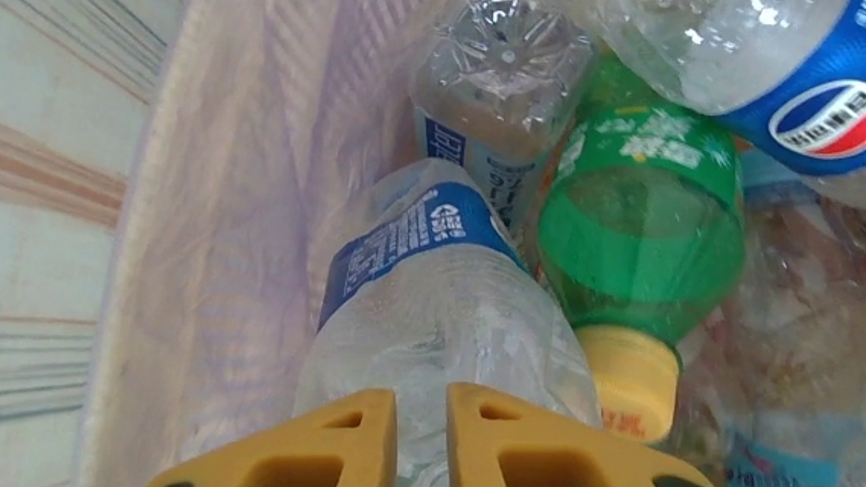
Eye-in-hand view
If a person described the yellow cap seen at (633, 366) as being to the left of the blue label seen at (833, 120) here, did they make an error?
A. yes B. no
B. no

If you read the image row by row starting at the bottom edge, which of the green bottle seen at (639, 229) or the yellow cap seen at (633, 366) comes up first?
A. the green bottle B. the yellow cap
B. the yellow cap

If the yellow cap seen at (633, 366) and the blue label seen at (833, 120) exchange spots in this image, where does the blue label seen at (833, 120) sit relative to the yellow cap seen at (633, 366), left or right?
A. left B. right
A. left

